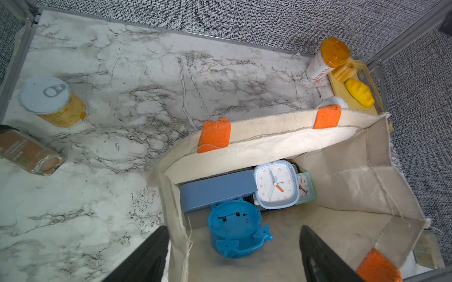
Quick check: fingertips to the small mint clock at pixel (x=304, y=187), along the approach axis, how far, in inches? Round it.

Close to 9in.

do i go right to grab the small mint clock at pixel (x=304, y=187)?

Yes

Is the slate-blue rectangular clock at pixel (x=217, y=189) left or right of the gripper, and by how much, in inches? Round it.

My estimate is 1in to the left.

whats the distance gripper tips -> the pull-tab can at pixel (x=45, y=95)
Use inches. Round it.

Estimated at 16in.

Tell me whether the square pale-blue clock at pixel (x=276, y=184) is left or right of the end effector.

That's right.

Check the distance from my fingertips to the round blue alarm clock at pixel (x=236, y=229). Use inches. Round it.

Roughly 8in.

